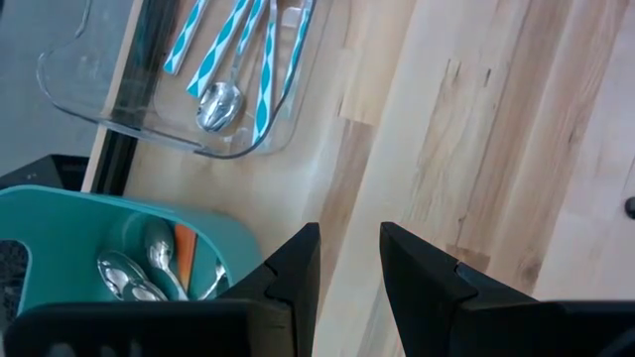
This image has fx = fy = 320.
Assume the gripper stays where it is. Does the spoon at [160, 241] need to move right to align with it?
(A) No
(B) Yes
B
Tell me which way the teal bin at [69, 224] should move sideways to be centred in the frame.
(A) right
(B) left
A
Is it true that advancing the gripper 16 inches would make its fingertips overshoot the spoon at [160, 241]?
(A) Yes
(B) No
A
